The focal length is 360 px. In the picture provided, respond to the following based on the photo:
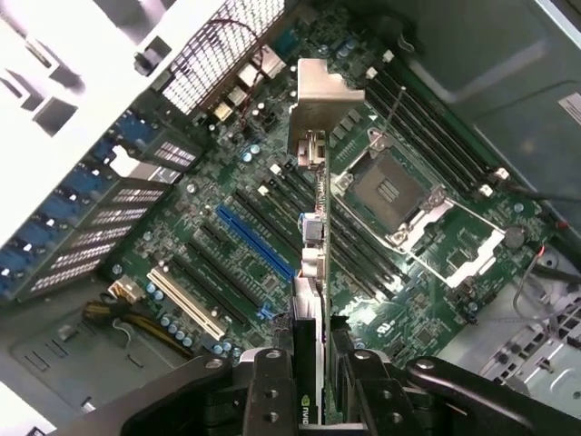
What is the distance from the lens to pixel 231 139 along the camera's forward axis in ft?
1.036

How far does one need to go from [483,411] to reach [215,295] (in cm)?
26.0

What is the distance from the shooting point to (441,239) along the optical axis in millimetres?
328

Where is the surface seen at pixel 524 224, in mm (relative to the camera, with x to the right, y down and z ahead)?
(216, 2, 326)

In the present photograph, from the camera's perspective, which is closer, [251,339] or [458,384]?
[458,384]

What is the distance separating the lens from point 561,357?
0.825 ft

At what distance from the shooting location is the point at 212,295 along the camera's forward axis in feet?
1.039

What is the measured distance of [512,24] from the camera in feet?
0.658

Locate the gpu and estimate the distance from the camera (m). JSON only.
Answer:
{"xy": [310, 259], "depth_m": 0.150}

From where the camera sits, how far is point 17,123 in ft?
1.029

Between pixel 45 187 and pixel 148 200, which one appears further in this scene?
pixel 148 200

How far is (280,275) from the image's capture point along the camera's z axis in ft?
1.071

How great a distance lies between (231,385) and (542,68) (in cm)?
24.5

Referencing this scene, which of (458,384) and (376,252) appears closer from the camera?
(458,384)

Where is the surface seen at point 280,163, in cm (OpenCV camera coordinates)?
(-0.8, -5.1, 31.3)

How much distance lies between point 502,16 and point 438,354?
0.950ft

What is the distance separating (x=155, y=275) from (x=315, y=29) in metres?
0.257

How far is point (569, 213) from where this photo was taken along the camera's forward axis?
307 millimetres
